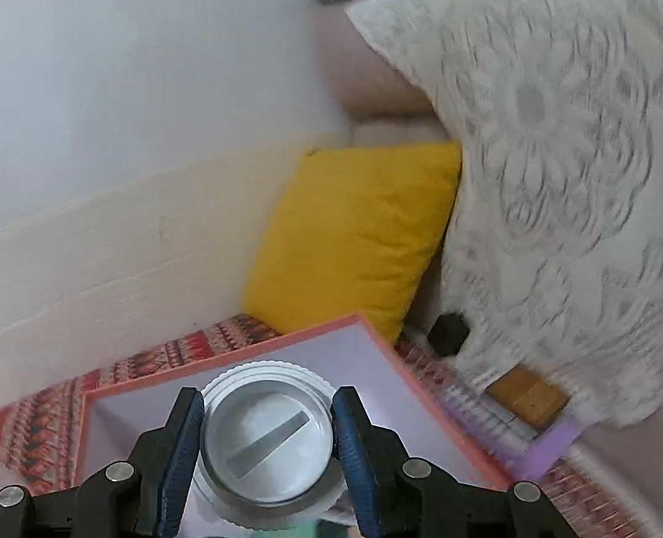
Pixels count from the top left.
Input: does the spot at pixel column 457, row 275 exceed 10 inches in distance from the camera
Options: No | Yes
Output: Yes
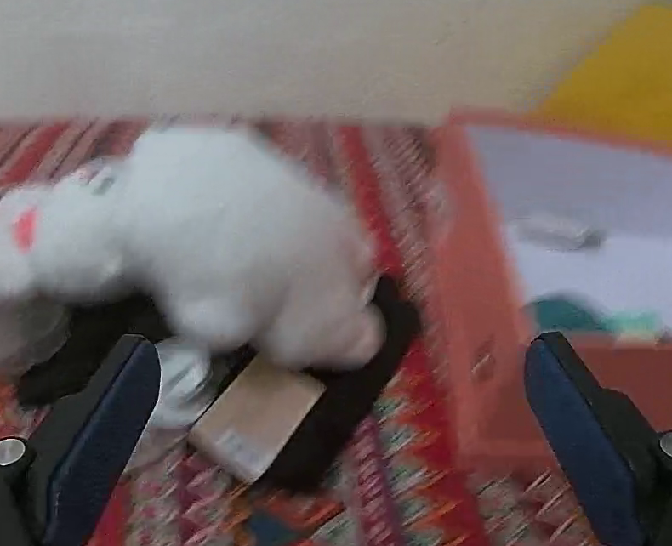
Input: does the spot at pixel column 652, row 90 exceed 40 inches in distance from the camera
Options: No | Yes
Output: No
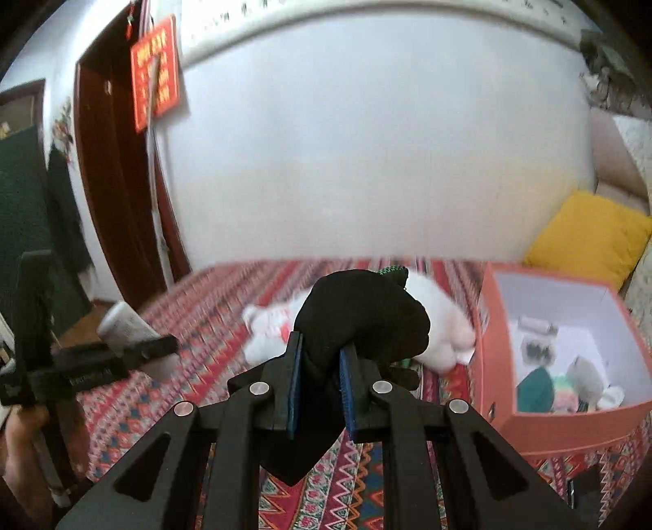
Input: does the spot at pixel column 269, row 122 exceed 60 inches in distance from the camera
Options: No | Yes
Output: No
